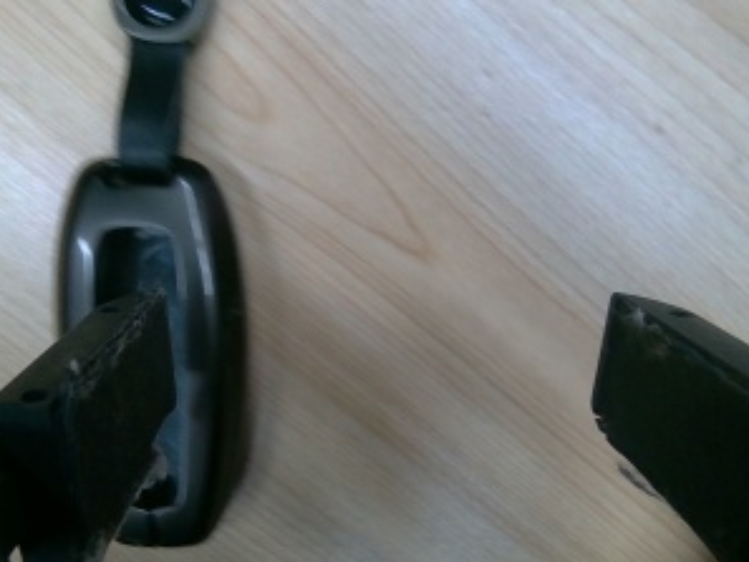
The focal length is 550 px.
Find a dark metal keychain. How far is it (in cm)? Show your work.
Position in the image: (150, 233)
Opposite edges: (64, 273), (238, 273)
Apparent size = 238 - 64 = 174 px
Real size ≈ 3.6 cm
Depth = focal length * real size / apparent size = 550 * 3.6 / 174 = 11.4 cm
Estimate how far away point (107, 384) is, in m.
0.073
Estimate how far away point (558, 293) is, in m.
0.130
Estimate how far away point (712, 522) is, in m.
0.069
